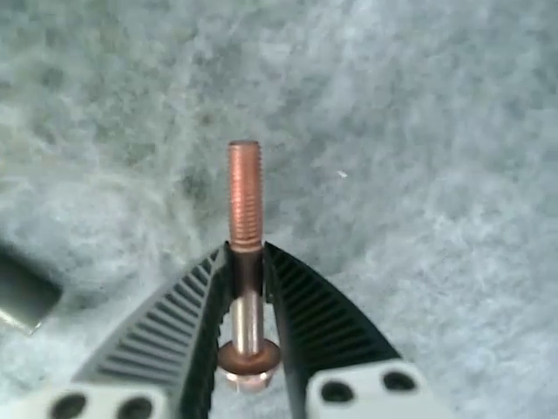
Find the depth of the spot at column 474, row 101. Roughly 108 millimeters.
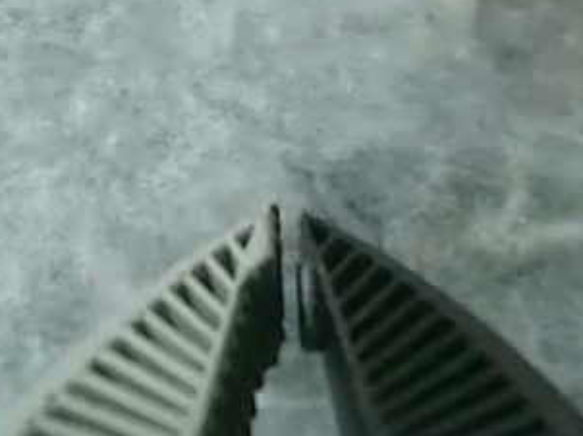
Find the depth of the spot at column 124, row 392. Roughly 97 millimeters.
